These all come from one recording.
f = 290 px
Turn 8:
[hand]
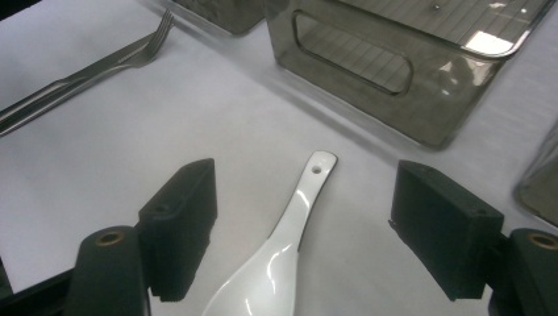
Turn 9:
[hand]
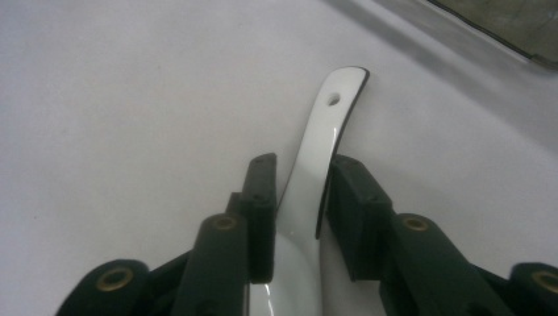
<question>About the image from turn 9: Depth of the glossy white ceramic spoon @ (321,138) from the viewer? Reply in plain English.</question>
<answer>The z-distance from the camera to the glossy white ceramic spoon @ (321,138) is 9.5 centimeters.</answer>
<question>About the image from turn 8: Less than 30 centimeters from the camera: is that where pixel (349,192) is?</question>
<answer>Yes</answer>
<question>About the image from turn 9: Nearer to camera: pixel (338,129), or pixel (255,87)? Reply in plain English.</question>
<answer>Comparing pixel (338,129) with pixel (255,87), the nearer to the camera is pixel (338,129).</answer>
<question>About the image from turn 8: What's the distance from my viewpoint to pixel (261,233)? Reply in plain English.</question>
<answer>Seen from the camera, pixel (261,233) lies at a depth of 17.4 centimeters.</answer>
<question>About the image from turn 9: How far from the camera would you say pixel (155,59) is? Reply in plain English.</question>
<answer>The z-distance from the camera to pixel (155,59) is 14.1 centimeters.</answer>
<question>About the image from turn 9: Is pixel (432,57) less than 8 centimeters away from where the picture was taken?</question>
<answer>No</answer>
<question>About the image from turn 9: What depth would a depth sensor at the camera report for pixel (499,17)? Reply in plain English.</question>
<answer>From the lens, pixel (499,17) is about 10.3 centimeters away.</answer>
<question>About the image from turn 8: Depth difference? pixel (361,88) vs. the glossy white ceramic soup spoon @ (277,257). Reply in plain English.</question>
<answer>The distance from the camera to pixel (361,88) minus the distance to the glossy white ceramic soup spoon @ (277,257) comes out to 2.8 centimeters.</answer>
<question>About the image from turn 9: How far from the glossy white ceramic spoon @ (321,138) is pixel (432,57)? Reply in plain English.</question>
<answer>distance from pixel (432,57) to the glossy white ceramic spoon @ (321,138) is roughly 6.5 centimeters</answer>
